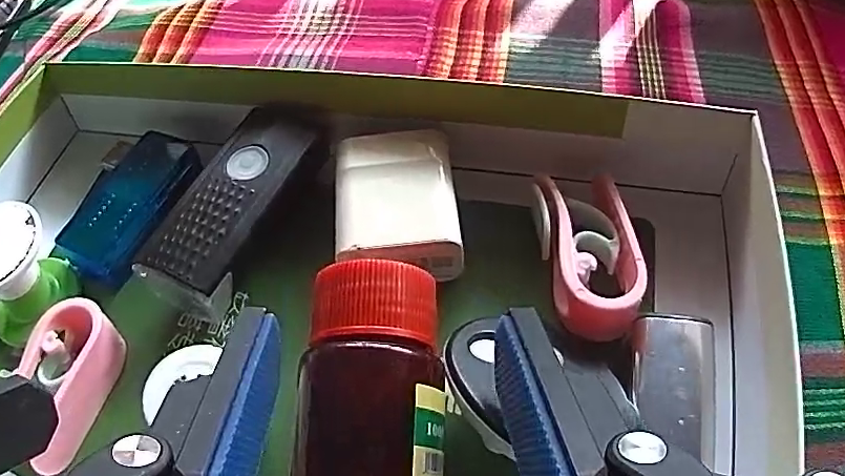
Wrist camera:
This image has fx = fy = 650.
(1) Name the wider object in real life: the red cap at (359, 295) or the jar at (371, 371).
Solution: The jar
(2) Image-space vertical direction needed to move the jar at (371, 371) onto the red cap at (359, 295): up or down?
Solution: Up
